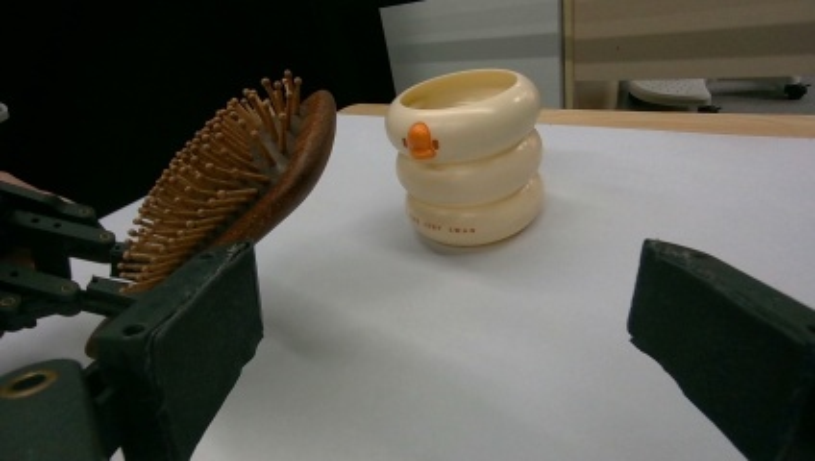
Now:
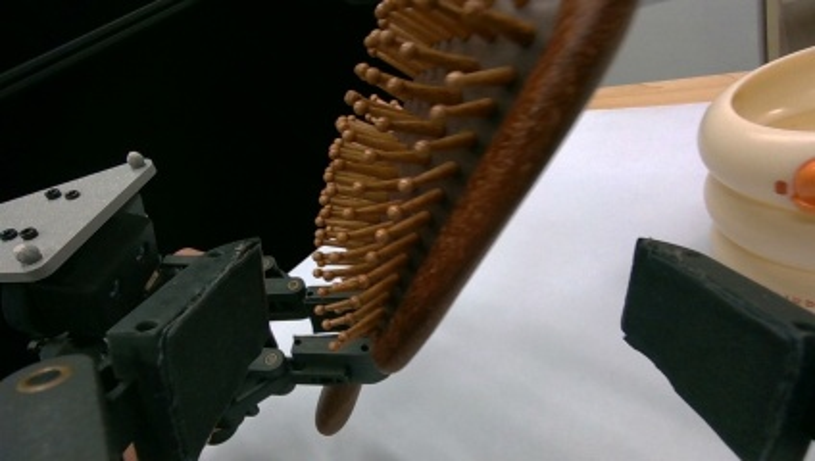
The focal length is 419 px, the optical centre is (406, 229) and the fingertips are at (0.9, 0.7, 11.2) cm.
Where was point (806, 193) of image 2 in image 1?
[412, 144]
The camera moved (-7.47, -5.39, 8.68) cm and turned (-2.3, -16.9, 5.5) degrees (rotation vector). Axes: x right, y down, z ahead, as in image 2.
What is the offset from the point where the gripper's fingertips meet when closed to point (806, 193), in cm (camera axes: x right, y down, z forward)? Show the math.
In image 1: (412, 144)
Lens distortion: small
Without the rotation = (412, 144) rotated by (2.3, 16.9, -5.5) degrees = (531, 115)
Parallax in x = 531 − 806 = -275 px
Pixels from centre = 531 − 406 = 125 px
Depth = (focal length × move right − pixels from centre × move ahead) / parallax = (419 × (-7.47) − 125 × 8.68) / (-275) = (-3129.93 − 1085) / (-275) = -4214.93 / (-275) = 15.3 cm
Right of the camera = (x − centre x) × depth / focal length = (806 − 406) × 15.3 / 419 = 14.6 cm
Down from the camera = (y − centre y) × depth / focal length = (193 − 229) × 15.3 / 419 = -1.3 cm
From the fingertips = (right, down, depth) − fingertips = (14.6, -1.3, 15.3) − (0.9, 0.7, 11.2) = (13.7, -2.0, 4.1) cm
Between the fingers? no
